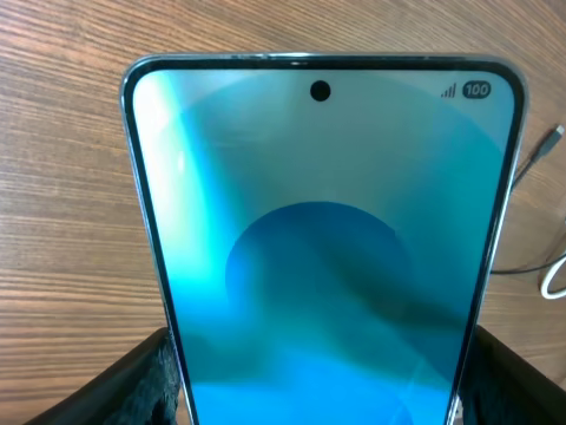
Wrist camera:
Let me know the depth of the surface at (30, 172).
Estimated at 0.213 meters.

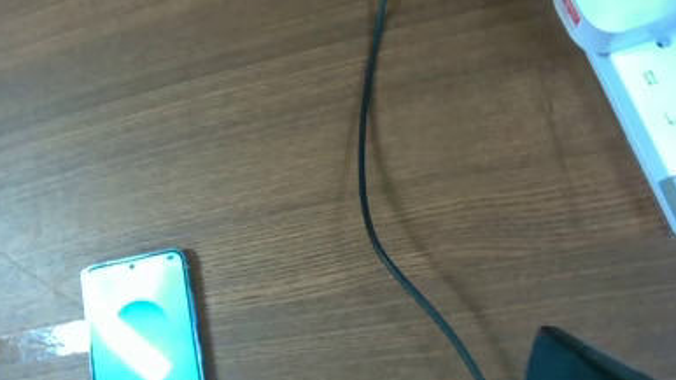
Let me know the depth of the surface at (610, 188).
Estimated at 0.327 meters.

